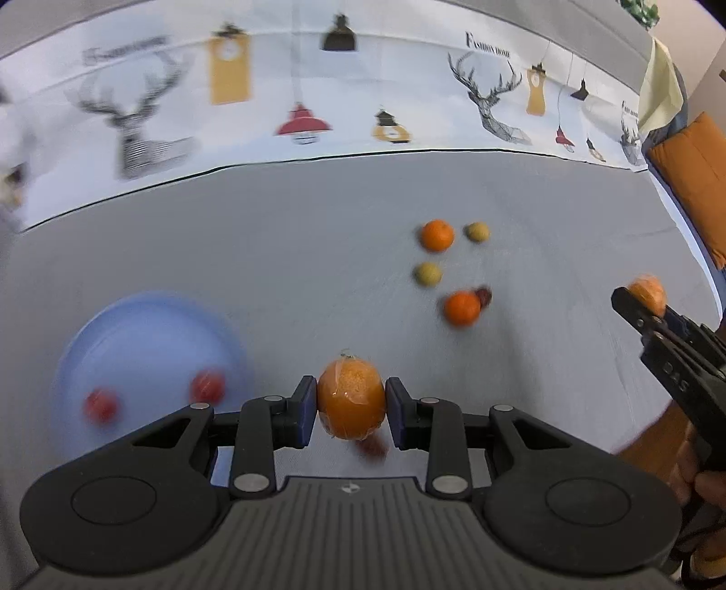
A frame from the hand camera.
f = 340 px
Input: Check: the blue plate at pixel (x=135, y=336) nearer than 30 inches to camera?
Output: Yes
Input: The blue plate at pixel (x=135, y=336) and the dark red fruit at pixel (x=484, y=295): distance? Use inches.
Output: 14.0 inches
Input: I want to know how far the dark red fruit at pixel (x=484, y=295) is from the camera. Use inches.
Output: 13.7 inches
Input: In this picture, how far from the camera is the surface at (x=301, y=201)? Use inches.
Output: 14.9 inches
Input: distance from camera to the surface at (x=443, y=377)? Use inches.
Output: 12.2 inches
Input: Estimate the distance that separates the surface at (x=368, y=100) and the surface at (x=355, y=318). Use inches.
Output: 14.3 inches
